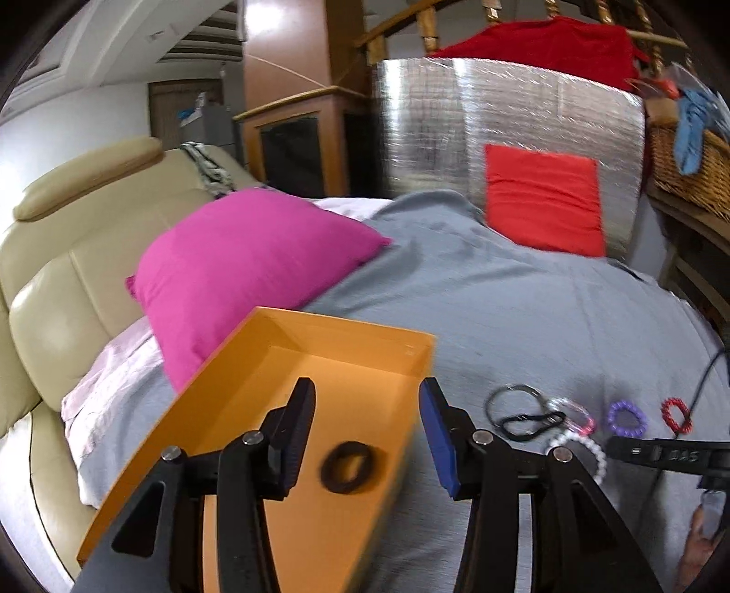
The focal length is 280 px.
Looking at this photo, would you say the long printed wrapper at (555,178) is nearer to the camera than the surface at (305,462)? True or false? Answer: Can't see any long printed wrapper
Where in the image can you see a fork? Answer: Not in view
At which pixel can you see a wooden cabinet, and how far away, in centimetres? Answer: (297,141), 82.5 centimetres
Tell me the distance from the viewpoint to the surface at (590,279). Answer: 43.8 centimetres
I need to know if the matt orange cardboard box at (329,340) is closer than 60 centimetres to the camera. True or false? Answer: True
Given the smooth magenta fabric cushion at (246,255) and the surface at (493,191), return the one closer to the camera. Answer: The smooth magenta fabric cushion at (246,255)
